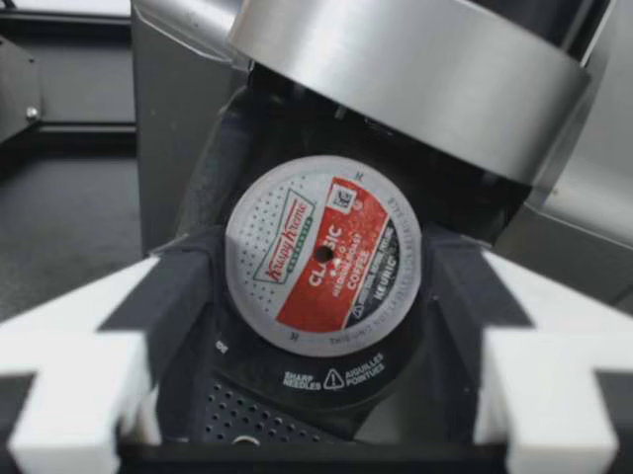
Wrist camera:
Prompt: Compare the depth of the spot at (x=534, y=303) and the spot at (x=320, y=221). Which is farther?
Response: That's the spot at (x=320, y=221).

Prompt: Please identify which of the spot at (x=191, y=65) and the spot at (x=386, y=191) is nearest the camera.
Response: The spot at (x=386, y=191) is in front.

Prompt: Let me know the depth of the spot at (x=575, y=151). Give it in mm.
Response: Somewhere near 228 mm.

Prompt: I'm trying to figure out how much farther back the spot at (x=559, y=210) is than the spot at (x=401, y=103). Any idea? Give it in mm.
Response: Approximately 86 mm.

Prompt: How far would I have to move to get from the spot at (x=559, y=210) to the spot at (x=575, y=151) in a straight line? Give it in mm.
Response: Around 22 mm, point to point.

